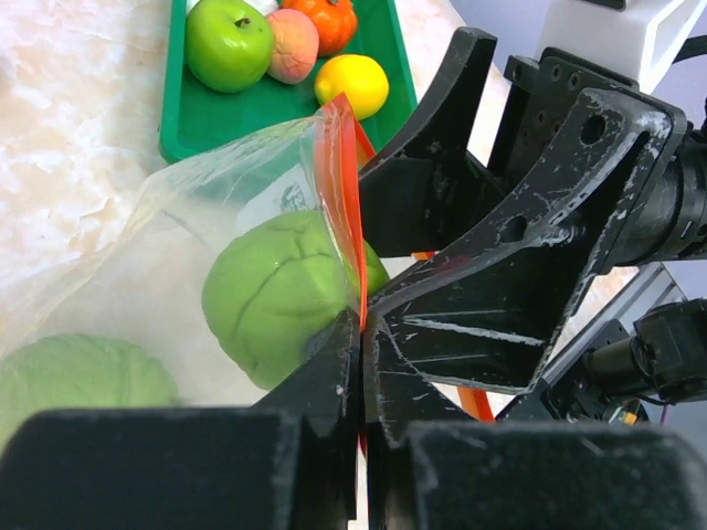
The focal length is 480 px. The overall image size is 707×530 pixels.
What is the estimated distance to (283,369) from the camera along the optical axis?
0.428 feet

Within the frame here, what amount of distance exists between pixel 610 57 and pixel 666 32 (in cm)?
1.6

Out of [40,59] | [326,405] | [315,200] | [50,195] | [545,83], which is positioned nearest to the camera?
[326,405]

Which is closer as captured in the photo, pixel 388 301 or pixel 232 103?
pixel 388 301

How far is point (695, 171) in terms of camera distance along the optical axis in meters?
0.171

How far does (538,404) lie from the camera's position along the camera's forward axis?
481mm

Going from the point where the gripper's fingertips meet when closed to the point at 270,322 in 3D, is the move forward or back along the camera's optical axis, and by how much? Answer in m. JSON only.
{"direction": "back", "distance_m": 0.020}

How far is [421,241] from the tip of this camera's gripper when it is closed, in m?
0.086

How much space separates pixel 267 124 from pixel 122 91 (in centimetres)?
12.8

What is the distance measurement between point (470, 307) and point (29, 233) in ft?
1.005

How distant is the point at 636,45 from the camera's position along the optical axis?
0.144m

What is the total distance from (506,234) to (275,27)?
1.294 ft

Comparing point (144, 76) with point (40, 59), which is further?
point (144, 76)

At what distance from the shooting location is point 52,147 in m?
0.353

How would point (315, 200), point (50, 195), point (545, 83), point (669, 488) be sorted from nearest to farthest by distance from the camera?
1. point (669, 488)
2. point (315, 200)
3. point (545, 83)
4. point (50, 195)

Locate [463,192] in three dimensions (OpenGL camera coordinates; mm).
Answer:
(49, 32, -210)

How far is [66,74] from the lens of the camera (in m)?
0.385

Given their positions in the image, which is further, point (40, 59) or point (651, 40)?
point (40, 59)

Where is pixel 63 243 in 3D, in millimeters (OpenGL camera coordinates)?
(-199, 15, -328)

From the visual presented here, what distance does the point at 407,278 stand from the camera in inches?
5.81

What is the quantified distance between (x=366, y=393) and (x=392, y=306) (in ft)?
0.197

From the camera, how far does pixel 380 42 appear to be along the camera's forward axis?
0.550 m

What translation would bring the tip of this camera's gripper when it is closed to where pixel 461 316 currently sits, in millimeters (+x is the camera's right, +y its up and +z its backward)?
(33, 2, -8)

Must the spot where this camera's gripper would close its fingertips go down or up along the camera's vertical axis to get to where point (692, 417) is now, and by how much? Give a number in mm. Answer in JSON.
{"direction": "down", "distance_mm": 178}

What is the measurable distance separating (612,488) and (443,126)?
7.13 inches

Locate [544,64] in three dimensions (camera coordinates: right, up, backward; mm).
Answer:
(65, 68, -160)

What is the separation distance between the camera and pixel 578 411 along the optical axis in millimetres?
493
